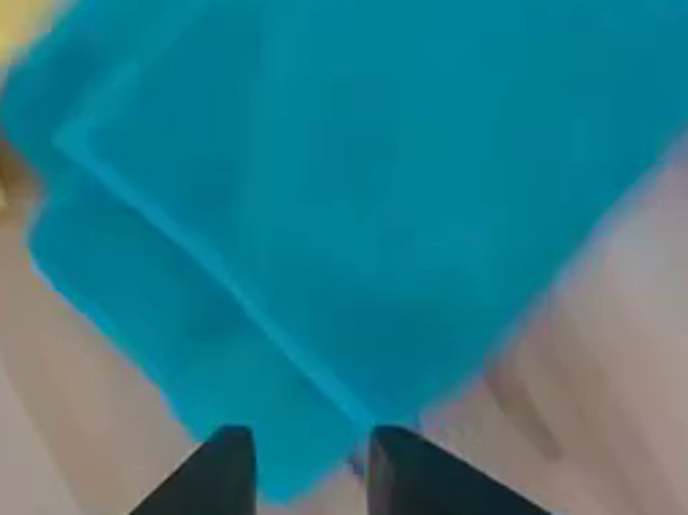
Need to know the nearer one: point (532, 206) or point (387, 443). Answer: Point (387, 443), by the look of it.
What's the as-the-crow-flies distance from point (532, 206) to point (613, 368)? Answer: Around 5.0 centimetres, point to point.
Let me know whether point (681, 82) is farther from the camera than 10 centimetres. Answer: yes
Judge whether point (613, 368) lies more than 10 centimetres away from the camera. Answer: yes
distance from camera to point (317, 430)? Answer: The depth is 23.2 centimetres.
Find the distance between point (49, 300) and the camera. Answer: Depth: 26.4 centimetres.
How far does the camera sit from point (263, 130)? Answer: The depth is 24.1 centimetres.
